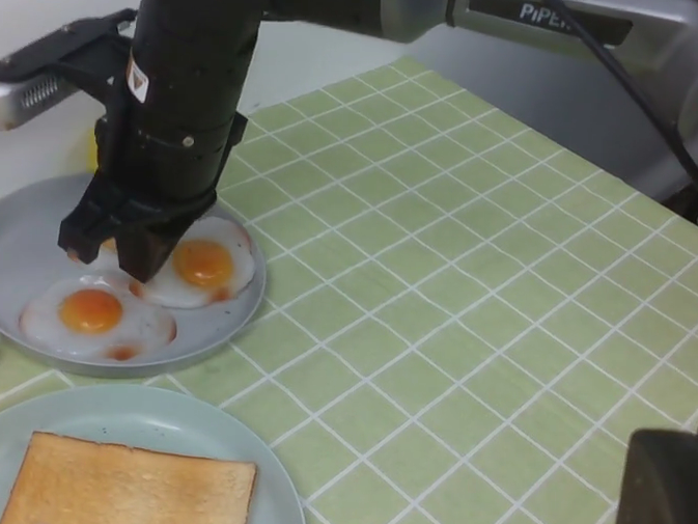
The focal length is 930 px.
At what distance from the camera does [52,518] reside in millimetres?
439

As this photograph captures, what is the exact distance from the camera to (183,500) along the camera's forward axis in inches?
18.29

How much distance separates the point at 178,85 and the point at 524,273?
1.167 feet

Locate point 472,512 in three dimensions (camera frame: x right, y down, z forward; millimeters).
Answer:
(68, 138, 520)

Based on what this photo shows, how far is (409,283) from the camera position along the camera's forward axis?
2.204 feet

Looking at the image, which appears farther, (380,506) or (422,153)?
(422,153)

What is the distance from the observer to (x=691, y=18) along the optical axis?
343 millimetres

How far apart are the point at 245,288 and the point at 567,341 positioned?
0.749 ft

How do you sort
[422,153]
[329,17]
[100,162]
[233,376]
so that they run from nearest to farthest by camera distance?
[329,17] → [100,162] → [233,376] → [422,153]

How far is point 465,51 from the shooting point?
3.363 ft

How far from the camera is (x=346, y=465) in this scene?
1.734 feet

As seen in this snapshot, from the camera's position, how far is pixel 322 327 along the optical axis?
61.8 centimetres

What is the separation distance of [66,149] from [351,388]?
274 millimetres

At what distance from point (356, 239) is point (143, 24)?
308mm

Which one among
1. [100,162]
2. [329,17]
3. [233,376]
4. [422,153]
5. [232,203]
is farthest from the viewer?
[422,153]

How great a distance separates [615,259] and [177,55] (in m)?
0.442

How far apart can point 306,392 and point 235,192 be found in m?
0.211

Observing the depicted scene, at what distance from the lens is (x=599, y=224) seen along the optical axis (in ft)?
2.575

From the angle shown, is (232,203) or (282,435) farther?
(232,203)

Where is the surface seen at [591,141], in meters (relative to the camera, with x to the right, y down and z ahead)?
(0.375, -0.186, 1.456)

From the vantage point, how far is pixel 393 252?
0.698m

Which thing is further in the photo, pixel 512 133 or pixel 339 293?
pixel 512 133

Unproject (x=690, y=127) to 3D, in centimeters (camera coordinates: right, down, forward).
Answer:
(12.5, -5.0, 34.8)
